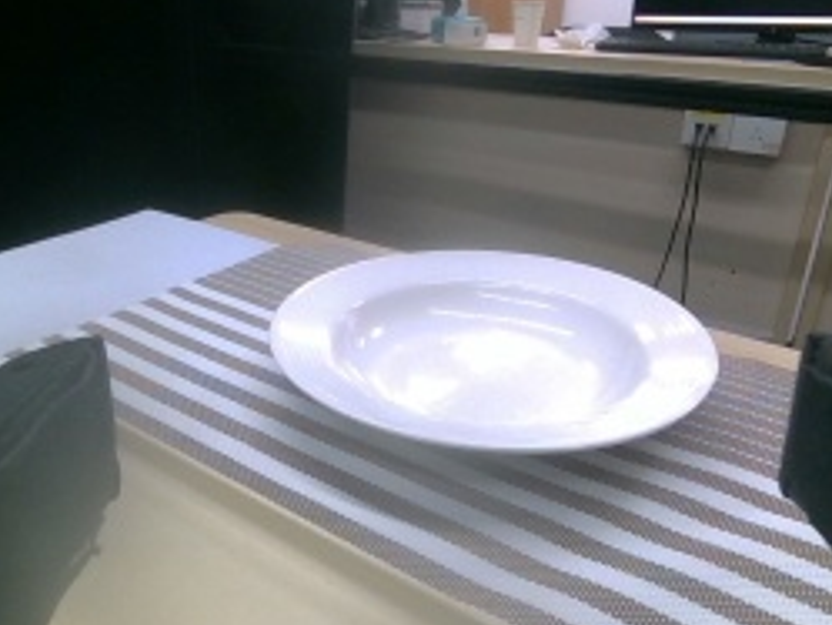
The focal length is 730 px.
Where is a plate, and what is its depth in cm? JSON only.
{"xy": [476, 349], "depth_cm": 39.5}
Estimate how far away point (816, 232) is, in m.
1.31
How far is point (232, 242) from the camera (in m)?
0.58
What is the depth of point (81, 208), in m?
1.47
